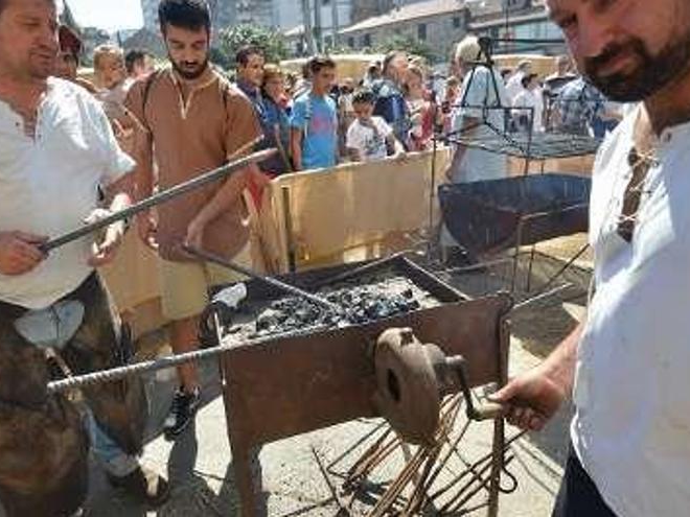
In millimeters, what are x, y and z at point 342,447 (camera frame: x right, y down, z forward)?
(-15, 1065, 3955)

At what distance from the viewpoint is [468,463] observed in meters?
3.74

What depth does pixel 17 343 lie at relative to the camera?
283 centimetres

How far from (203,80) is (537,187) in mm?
3992

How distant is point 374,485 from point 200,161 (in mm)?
1968

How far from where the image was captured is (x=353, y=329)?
2.49 metres

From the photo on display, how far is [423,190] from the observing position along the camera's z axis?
7352mm

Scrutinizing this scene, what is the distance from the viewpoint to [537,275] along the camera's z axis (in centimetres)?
683

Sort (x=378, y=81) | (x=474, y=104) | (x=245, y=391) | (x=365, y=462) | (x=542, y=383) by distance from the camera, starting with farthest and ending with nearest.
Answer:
(x=378, y=81) → (x=474, y=104) → (x=365, y=462) → (x=245, y=391) → (x=542, y=383)

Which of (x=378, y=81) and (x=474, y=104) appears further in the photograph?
(x=378, y=81)

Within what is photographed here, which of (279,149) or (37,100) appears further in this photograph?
(279,149)

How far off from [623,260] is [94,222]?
6.22 feet

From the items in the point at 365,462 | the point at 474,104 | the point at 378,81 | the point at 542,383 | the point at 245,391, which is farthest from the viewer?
the point at 378,81

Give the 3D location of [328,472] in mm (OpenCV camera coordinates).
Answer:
(-85, 1125, 3689)

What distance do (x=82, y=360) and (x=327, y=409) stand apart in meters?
1.29

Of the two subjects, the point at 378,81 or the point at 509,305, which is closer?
the point at 509,305

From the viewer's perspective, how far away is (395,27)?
59.0 metres

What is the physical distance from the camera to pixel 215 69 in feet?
13.2

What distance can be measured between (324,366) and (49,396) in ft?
4.06

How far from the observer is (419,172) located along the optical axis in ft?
23.9

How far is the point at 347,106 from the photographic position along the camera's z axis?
8970 millimetres

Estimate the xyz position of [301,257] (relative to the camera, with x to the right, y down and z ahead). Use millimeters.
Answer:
(-390, -9, 6304)

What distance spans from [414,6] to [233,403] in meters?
66.0
